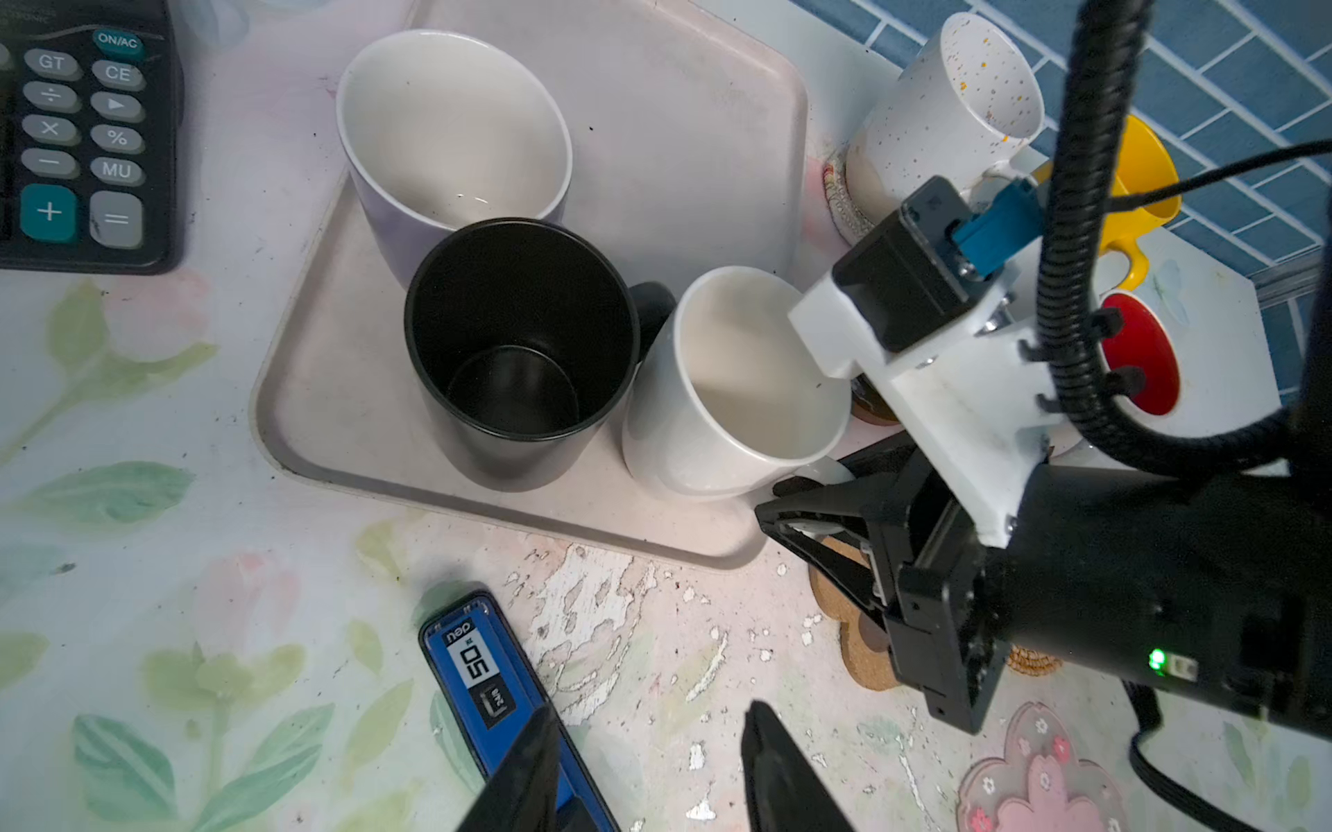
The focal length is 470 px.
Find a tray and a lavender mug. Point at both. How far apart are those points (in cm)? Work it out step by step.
Tray: at (682, 102), depth: about 34.4 cm
Lavender mug: at (451, 123), depth: about 22.6 cm
Gap across the image: about 15.1 cm
Depth gap = 34.4 - 22.6 = 11.8 cm
Distance = sqrt(gap across the image^2 + depth gap^2) = sqrt(15.1^2 + 11.8^2) = 19.2 cm
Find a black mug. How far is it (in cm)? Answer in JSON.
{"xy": [529, 327], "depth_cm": 23.3}
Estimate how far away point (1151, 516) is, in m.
0.114
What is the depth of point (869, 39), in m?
0.460
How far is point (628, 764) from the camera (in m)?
0.238
